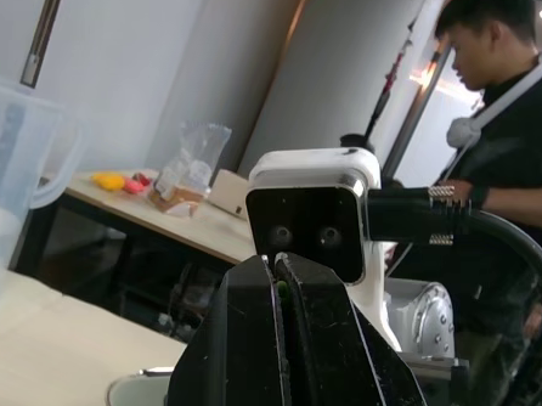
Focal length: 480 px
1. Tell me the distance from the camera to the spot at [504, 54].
The range from the camera to the spot at [504, 54] is 114.2 cm.
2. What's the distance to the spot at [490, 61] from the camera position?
The spot at [490, 61] appears at a camera distance of 115.5 cm.
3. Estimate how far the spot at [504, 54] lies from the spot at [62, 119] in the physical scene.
The real-world distance between the spot at [62, 119] and the spot at [504, 54] is approximately 100.6 cm.
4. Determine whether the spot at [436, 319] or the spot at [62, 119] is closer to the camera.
Of the spot at [436, 319] and the spot at [62, 119], the shallower in depth is the spot at [436, 319].
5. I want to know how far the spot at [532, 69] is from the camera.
The distance between the lens and the spot at [532, 69] is 113.3 cm.
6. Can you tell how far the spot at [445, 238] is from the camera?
Relative to the camera, the spot at [445, 238] sits at a depth of 16.6 cm.
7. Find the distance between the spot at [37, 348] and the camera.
The distance between the lens and the spot at [37, 348] is 50.3 cm.
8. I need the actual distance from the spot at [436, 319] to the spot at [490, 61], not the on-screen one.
A string stretched from the spot at [436, 319] to the spot at [490, 61] would measure 104.7 cm.
